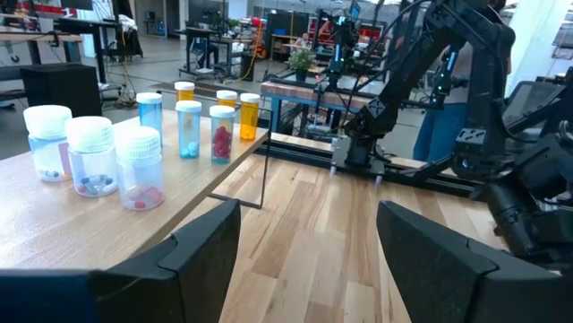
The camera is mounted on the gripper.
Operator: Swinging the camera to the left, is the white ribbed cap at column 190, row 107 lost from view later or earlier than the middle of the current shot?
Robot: Later.
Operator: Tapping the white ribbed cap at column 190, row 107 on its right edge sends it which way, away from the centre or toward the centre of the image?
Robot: Away from the centre.
